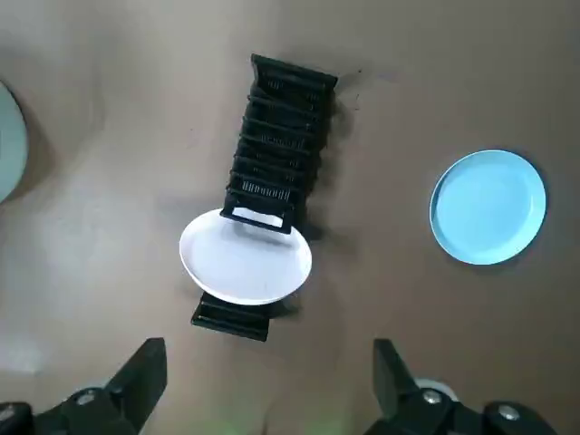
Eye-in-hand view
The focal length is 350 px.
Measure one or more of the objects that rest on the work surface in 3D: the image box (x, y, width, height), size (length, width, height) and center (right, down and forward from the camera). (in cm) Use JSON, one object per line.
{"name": "black plastic dish rack", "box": [221, 54, 116, 180], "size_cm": [23.3, 12.8, 6.2], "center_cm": [-1.4, -9.9, 52.8]}

